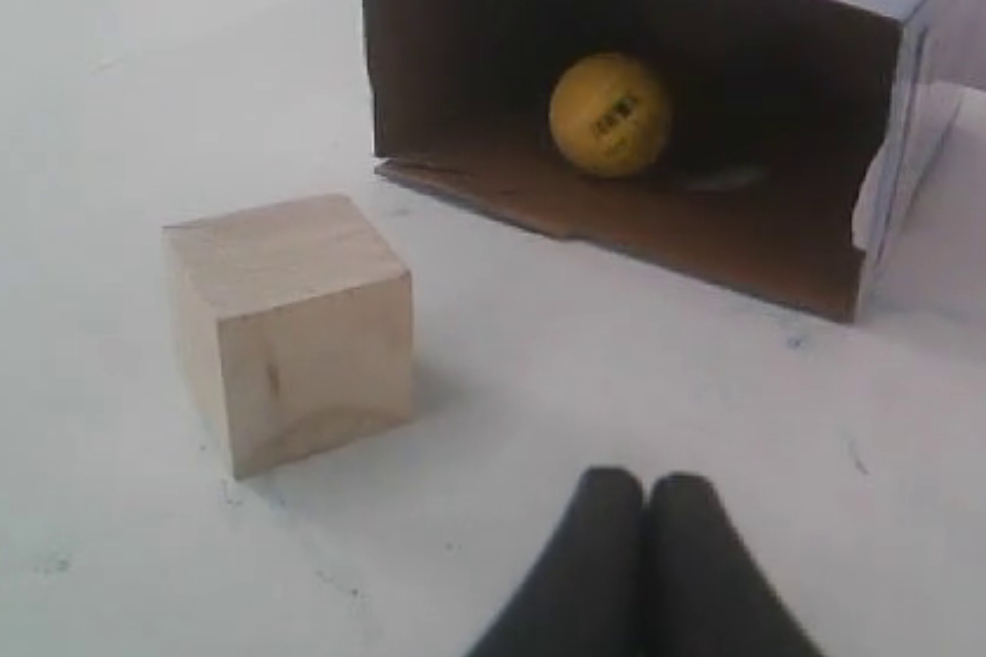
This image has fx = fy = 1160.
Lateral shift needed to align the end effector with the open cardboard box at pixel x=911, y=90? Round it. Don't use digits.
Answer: eleven centimetres to the right
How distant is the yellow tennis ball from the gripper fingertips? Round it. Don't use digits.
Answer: forty-one centimetres
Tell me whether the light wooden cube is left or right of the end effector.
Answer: left
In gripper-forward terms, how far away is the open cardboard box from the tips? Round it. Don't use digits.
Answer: thirty-four centimetres
